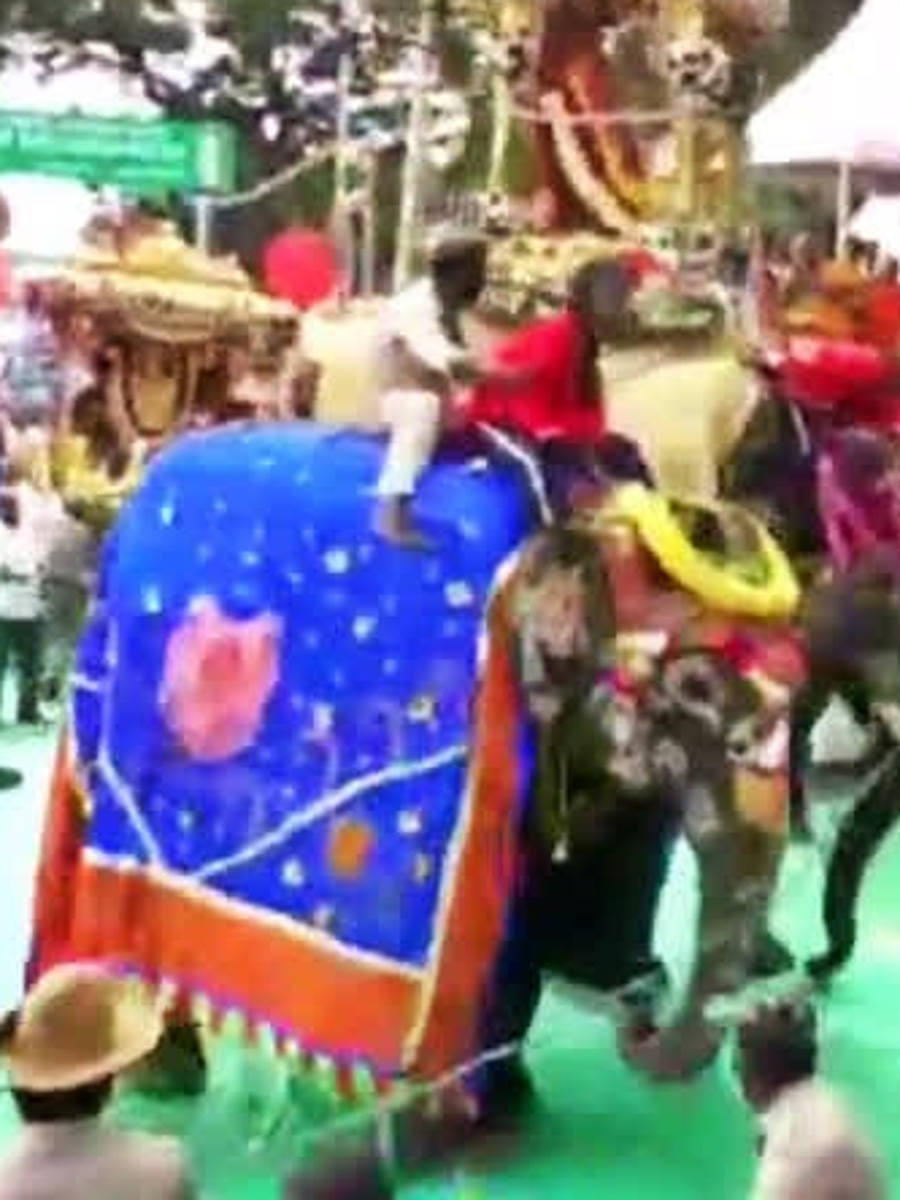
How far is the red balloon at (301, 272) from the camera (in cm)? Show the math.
Endpoints: (301, 224), (301, 310)
Actual span: about 30.9 cm
Span in the image = 310 - 224 = 86 px
Focal length: about 3370 px
Depth = focal length * actual span / span in the image = 3370 * 30.9 / 86 = 1210.8 cm
